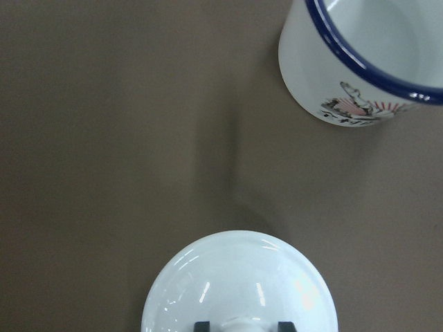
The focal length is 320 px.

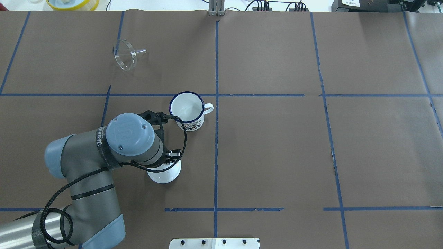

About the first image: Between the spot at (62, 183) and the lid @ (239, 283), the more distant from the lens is the spot at (62, 183).
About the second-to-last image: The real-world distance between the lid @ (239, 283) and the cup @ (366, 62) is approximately five inches.
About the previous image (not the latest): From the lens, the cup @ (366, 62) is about five inches away.
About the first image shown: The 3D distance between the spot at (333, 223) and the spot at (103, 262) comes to six inches.
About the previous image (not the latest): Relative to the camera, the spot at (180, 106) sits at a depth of eight inches.
